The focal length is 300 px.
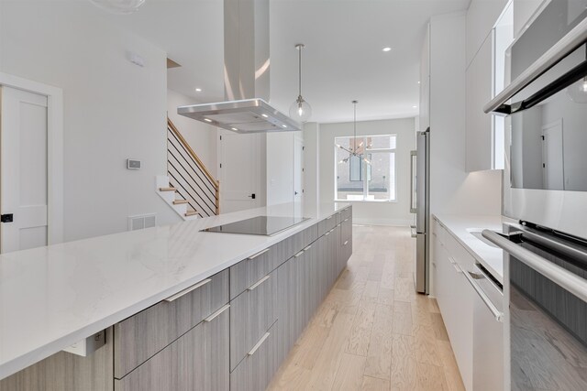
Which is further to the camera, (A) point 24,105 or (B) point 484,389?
(A) point 24,105

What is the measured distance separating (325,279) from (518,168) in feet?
7.61

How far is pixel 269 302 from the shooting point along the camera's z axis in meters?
1.61

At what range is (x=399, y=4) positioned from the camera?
113 inches

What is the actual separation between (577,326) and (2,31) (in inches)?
144

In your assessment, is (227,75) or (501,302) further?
(227,75)

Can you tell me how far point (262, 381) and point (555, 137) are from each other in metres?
1.60

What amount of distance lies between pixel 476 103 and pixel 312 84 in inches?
124

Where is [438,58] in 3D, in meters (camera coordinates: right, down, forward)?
(1.51, -1.43, 3.06)

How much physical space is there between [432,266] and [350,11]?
274 centimetres

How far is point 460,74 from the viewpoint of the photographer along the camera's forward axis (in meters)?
2.99

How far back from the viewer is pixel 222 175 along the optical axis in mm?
6516

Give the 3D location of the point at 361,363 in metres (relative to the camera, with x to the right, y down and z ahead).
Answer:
(0.46, 1.13, 1.97)

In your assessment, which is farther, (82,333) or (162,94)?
(162,94)

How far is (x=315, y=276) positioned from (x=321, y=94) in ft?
13.8

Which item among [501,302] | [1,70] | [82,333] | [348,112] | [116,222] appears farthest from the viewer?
[348,112]

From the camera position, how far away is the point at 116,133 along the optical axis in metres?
3.29

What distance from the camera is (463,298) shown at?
1.61 m

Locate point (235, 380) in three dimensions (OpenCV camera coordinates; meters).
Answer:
(-0.25, 0.81, 1.29)

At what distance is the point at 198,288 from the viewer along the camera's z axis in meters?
1.07

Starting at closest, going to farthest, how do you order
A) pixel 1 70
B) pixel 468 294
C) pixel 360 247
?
pixel 468 294
pixel 1 70
pixel 360 247

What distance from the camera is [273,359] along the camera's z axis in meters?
1.69

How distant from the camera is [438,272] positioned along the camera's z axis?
268 centimetres
